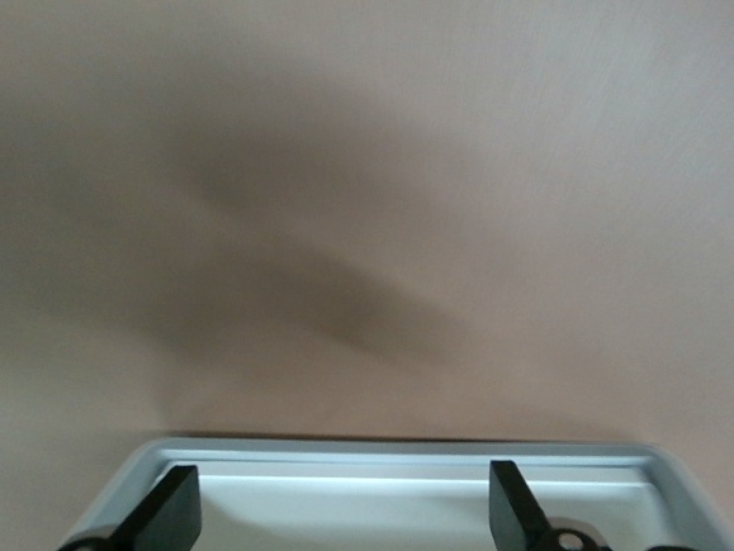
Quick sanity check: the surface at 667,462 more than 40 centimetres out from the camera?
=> No.
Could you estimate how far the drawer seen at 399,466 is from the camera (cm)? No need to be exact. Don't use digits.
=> Twenty-five centimetres.
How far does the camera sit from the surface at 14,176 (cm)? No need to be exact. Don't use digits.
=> Twenty-four centimetres.
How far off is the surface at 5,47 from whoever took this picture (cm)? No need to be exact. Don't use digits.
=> Twenty-one centimetres.
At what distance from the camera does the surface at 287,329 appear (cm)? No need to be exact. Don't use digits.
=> Twenty-five centimetres.
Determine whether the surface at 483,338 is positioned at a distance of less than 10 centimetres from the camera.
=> No.
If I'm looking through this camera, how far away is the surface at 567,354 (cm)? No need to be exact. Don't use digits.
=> Twenty-four centimetres.
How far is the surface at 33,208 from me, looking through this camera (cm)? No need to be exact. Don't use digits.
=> Twenty-four centimetres.
